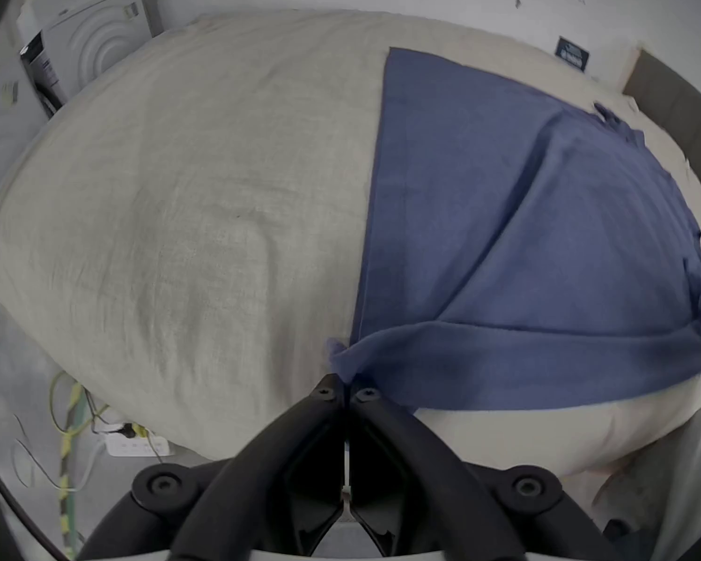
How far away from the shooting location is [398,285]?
14.7 cm

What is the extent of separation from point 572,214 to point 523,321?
4.97 inches

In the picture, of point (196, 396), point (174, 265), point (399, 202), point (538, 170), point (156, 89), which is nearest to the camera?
point (196, 396)

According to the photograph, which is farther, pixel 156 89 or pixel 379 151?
pixel 156 89

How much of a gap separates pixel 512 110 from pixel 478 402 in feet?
1.057

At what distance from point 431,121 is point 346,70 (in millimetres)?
141

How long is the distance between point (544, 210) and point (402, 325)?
0.156m

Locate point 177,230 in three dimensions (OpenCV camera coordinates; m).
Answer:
(-0.114, -0.031, 0.149)

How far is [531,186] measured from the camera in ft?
0.593

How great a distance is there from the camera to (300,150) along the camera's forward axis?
183mm

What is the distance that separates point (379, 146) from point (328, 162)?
1.76 inches

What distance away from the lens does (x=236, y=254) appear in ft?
0.471

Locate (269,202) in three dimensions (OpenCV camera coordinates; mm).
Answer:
(-52, -49, 160)

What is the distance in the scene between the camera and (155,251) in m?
0.142

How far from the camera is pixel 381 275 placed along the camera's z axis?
0.148m

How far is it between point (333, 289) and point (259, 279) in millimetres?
41

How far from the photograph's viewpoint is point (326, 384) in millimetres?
103

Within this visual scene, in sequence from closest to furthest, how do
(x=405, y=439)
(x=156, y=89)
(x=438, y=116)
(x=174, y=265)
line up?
(x=405, y=439) < (x=174, y=265) < (x=438, y=116) < (x=156, y=89)

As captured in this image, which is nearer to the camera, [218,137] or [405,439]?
[405,439]

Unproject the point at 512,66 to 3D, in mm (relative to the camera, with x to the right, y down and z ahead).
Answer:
(332, -425, 350)

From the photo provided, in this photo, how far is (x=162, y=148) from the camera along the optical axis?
18.9 centimetres

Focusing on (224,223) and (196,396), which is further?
(224,223)

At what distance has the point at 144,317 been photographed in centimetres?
12.6
